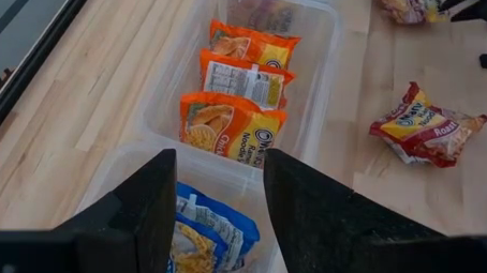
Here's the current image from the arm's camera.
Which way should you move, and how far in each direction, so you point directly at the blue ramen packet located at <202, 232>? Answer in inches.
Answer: 0.1 inches left, 7.4 inches down
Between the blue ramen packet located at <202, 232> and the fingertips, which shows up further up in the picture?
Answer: the fingertips
